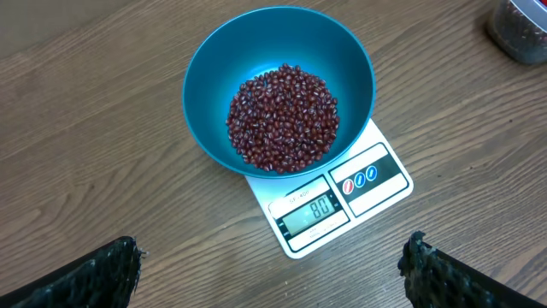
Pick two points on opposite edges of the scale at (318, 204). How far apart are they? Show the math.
Real size ≈ 15.2 cm
Opposite edges: (267, 220), (394, 153)
Apparent size = √((394 - 267)² + (220 - 153)²) = 144 px
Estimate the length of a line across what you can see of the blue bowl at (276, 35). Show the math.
Real size ≈ 16.4 cm
Opposite edges: (183, 92), (374, 92)
Apparent size = 374 - 183 = 191 px
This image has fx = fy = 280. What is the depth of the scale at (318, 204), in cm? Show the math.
Distance = focal length · real size / apparent size = 280 · 15.2 / 144 = 29.6 cm
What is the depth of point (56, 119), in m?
0.373
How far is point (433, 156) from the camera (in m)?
0.310
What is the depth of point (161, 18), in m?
0.410
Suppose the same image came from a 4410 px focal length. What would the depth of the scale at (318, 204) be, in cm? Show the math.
Distance = focal length · real size / apparent size = 4410 · 15.2 / 144 = 465.5 cm
